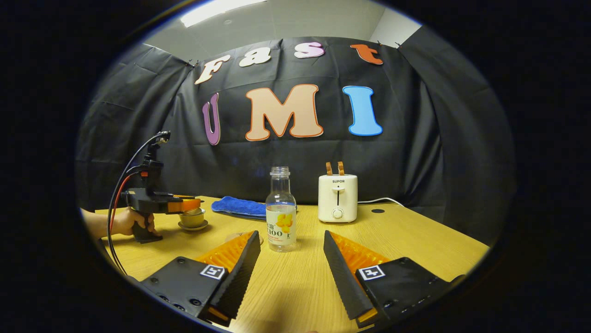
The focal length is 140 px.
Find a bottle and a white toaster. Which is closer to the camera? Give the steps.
Bottle: at (280, 202), depth: about 25.7 cm
White toaster: at (337, 186), depth: about 40.8 cm
Depths: 25.7 < 40.8
Answer: bottle
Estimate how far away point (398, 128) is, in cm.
48.8
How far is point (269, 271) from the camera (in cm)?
18.1
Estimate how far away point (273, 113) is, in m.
0.582
